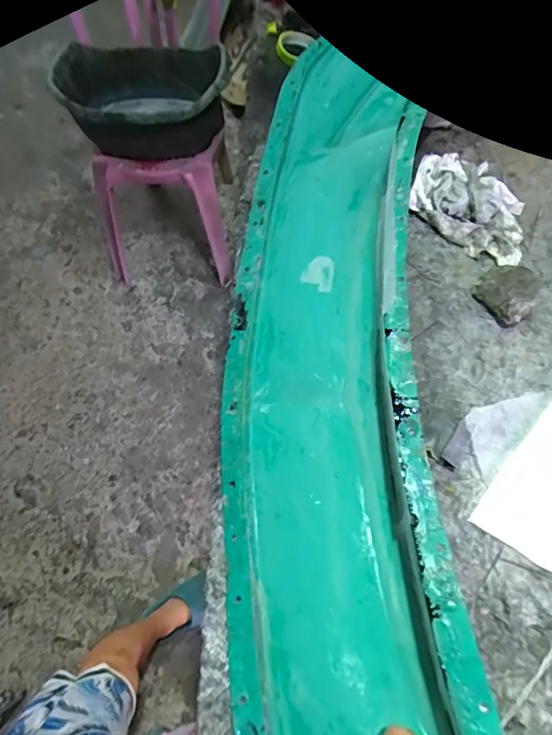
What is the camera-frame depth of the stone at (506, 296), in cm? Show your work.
Opposite edges: (488, 312), (531, 269)
True span across the line of sight: about 9.6 cm
Span in pixels = sqrt((531 - 488)^2 + (312 - 269)^2) = 61 px
Focal length: about 450 px
Depth = focal length * true span / span in pixels = 450 * 9.6 / 61 = 70.8 cm
